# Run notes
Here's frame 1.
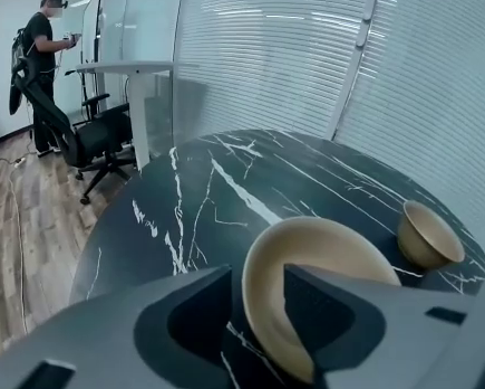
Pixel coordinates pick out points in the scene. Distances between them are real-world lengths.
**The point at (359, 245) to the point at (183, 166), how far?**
About 25.4 centimeters

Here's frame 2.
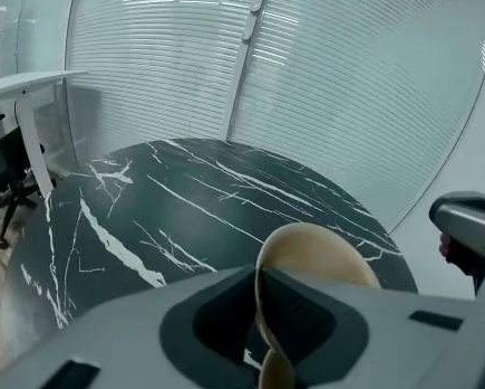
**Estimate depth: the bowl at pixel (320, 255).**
About 13.4 centimeters

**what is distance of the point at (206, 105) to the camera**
About 62.9 centimeters

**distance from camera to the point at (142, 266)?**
About 19.9 centimeters

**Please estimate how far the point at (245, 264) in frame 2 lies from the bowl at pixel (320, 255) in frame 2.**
About 13.4 centimeters

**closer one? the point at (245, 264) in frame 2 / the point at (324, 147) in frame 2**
The point at (245, 264) in frame 2

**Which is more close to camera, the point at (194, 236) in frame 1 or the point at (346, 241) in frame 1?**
The point at (346, 241) in frame 1

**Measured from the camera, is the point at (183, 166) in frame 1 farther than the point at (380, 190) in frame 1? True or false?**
False

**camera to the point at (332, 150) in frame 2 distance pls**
About 64.6 centimeters

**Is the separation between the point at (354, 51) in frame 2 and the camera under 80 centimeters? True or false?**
True

